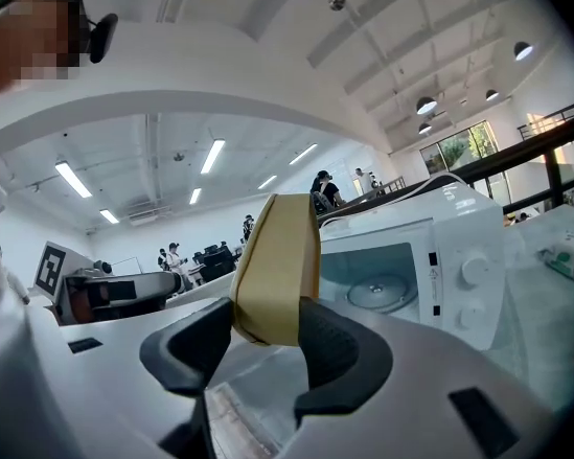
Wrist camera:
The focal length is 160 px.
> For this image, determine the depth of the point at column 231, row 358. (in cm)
The point at column 231, row 358 sits about 32.1 cm away.
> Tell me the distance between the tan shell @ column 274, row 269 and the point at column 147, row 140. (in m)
Around 3.691 m.
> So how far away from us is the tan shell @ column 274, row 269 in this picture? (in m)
Maybe 0.100 m.
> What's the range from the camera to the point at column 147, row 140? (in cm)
Roughly 207.0 cm.
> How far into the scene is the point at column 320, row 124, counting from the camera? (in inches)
80.3 in or so.
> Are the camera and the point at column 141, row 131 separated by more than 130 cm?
Yes
